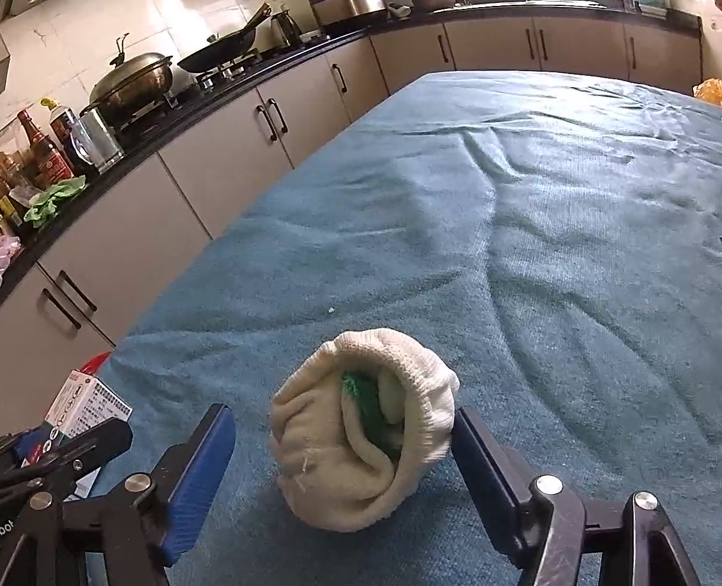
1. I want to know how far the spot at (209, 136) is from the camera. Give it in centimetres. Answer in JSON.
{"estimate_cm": 86.5}
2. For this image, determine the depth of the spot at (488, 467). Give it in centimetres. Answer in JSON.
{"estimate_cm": 7.9}
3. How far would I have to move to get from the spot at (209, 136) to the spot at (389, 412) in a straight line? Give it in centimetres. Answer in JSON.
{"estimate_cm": 98.6}
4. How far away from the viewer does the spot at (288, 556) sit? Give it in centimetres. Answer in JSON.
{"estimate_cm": 10.6}
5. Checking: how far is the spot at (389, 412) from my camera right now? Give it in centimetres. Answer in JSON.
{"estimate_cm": 10.2}
